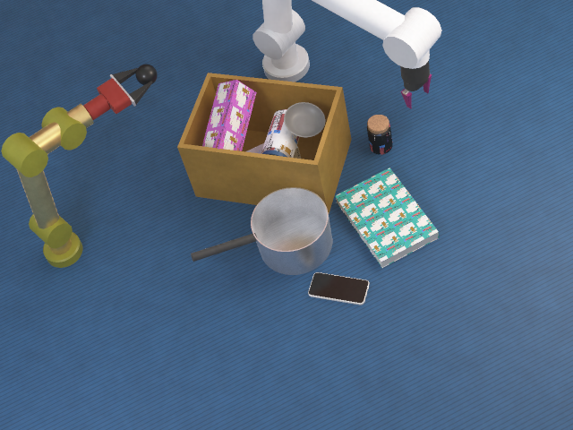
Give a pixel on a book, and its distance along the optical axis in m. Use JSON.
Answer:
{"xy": [387, 218], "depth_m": 2.921}

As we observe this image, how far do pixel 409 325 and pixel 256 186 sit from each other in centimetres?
55.7

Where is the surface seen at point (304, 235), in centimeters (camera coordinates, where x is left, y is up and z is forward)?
(-4.8, -5.3, 296.2)

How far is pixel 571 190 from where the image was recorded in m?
2.92

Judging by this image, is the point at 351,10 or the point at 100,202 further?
the point at 100,202

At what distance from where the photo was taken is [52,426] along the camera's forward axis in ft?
9.04

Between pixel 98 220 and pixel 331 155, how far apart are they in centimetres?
67.9

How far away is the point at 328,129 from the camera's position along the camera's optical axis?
2.88 m

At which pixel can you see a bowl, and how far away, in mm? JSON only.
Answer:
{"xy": [304, 119], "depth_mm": 2986}

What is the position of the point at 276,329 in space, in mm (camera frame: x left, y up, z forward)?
(26, -286, 2816)

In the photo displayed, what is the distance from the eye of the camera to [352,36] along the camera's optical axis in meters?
3.35

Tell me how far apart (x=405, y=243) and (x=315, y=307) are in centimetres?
28.3

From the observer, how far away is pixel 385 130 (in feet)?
9.85

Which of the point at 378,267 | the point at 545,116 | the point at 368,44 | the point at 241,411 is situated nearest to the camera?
the point at 241,411

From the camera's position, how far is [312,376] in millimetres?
2724

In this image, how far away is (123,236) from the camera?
10.033 ft

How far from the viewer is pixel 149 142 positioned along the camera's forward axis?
3.24m

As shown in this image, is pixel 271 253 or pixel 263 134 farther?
pixel 263 134

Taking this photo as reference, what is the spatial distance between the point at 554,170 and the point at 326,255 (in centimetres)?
64.6
